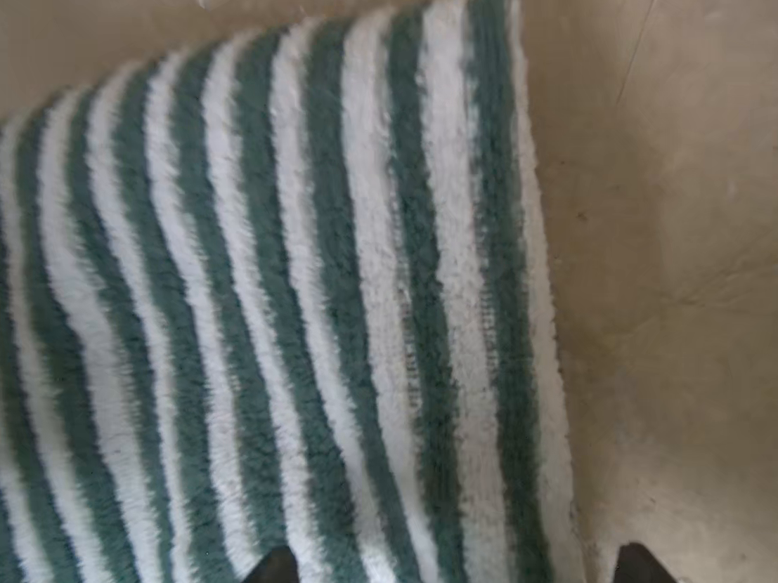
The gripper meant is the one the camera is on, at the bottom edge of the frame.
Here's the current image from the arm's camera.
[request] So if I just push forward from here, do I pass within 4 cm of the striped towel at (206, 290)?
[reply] No.
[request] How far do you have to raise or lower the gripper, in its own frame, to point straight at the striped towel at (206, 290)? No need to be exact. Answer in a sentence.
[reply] The gripper's vertical error to the striped towel at (206, 290), expressed in its own frame, is 4 cm up.
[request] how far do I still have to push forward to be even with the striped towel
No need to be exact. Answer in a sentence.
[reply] Along the gripper's pointing direction, the striped towel lies ahead of the fingertips by 4 cm.
